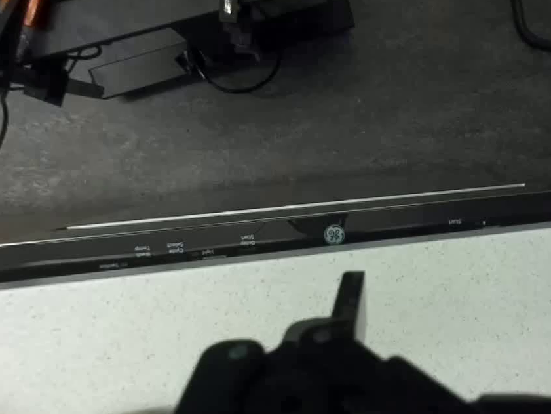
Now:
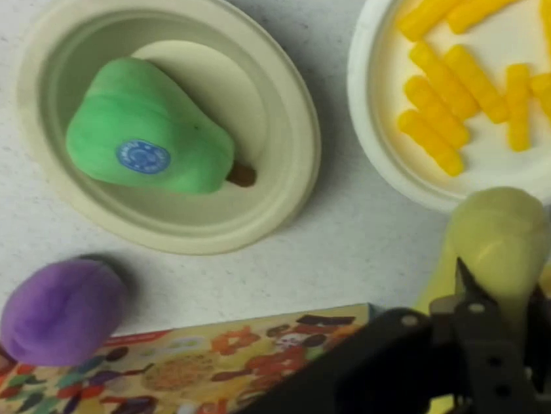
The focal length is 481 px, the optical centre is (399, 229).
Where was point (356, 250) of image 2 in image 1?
out of view
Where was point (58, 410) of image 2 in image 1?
out of view
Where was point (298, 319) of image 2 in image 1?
out of view
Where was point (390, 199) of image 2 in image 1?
out of view
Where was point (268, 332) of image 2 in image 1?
out of view
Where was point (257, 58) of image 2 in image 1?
out of view
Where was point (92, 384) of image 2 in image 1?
out of view
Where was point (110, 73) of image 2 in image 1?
out of view
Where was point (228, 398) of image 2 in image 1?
out of view
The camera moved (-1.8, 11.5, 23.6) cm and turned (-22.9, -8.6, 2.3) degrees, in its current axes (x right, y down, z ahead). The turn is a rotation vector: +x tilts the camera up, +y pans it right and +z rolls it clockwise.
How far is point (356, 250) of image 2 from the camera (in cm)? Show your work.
In image 1: out of view, so can't triangulate
Estimated depth ≈ 35.1 cm
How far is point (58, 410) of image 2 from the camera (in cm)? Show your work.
In image 1: out of view, so can't triangulate
Estimated depth ≈ 32.0 cm
